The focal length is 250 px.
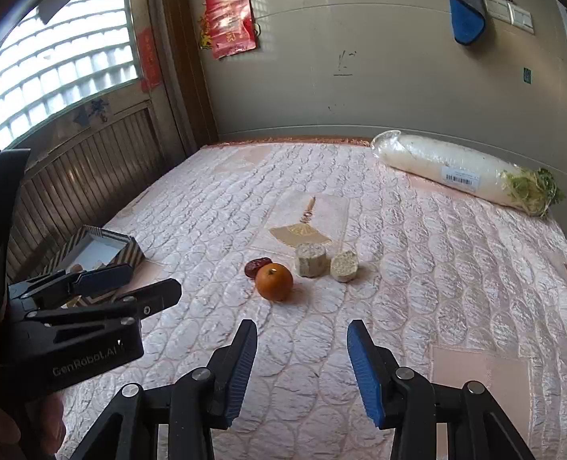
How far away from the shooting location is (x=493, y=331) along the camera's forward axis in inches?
5.45

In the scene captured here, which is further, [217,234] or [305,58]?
[305,58]

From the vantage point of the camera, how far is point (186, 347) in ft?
0.610

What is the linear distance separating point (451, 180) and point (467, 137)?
42.1 centimetres

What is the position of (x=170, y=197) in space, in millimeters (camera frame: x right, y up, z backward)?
(-220, 69, -444)

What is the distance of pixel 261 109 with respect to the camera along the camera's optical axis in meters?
0.748

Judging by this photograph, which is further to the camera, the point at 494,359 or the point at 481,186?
the point at 481,186

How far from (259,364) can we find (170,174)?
544 mm

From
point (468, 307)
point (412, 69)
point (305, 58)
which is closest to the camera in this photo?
point (468, 307)

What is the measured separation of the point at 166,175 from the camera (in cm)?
56.4

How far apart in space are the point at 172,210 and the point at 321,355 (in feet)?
1.143

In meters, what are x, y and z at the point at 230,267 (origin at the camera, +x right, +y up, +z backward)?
(-0.057, -0.039, -0.259)

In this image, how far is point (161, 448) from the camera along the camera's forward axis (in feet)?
0.365

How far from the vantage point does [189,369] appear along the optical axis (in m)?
0.168

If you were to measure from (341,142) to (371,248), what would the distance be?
355mm

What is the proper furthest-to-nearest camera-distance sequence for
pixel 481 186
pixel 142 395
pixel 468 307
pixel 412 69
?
pixel 412 69, pixel 481 186, pixel 468 307, pixel 142 395

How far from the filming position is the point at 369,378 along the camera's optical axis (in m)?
0.070

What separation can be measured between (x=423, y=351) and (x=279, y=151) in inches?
18.74

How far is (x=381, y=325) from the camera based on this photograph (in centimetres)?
17.6

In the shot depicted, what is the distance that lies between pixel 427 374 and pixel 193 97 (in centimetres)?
91.2

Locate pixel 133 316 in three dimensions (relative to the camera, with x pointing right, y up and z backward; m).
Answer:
(-0.078, -0.041, -0.104)

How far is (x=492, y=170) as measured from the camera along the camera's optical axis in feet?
0.816

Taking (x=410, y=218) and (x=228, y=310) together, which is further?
(x=410, y=218)
